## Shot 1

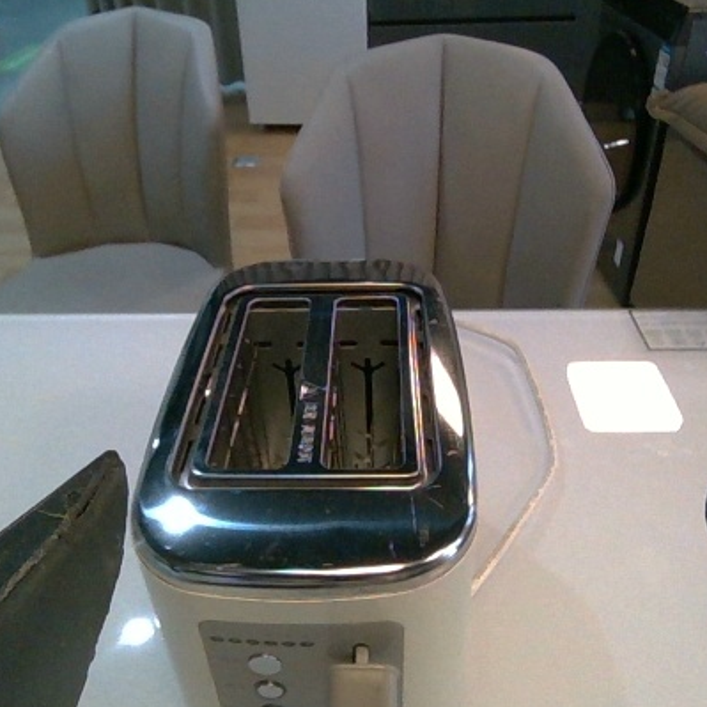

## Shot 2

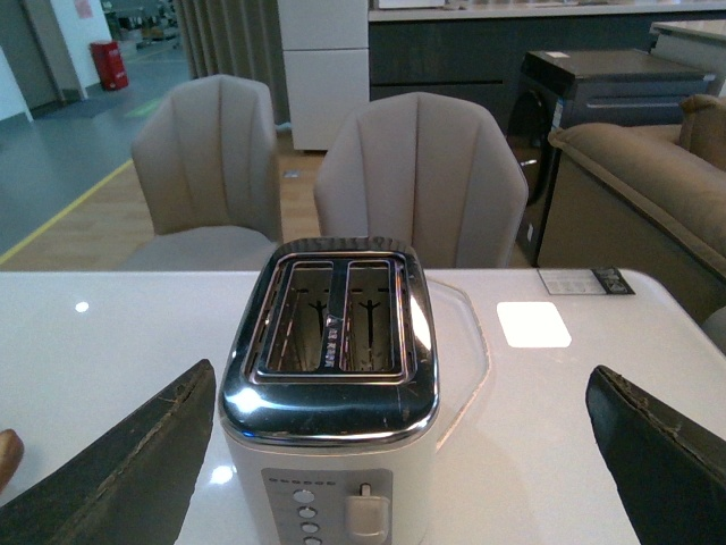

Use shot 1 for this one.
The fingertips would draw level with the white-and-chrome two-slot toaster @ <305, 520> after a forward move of 5.2 inches.
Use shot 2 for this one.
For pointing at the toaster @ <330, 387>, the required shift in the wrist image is down.
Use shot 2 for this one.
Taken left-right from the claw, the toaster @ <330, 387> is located 1.2 inches to the left.
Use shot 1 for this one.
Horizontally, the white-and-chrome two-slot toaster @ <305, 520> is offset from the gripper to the left.
